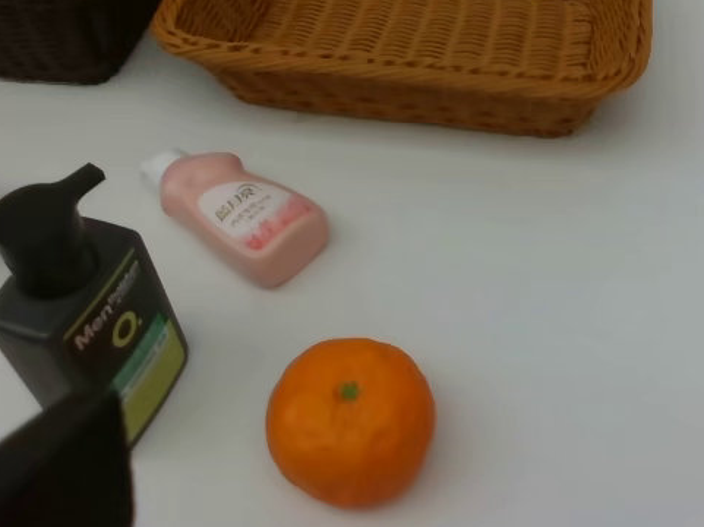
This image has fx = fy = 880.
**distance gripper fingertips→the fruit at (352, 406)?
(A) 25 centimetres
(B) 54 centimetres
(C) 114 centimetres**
A

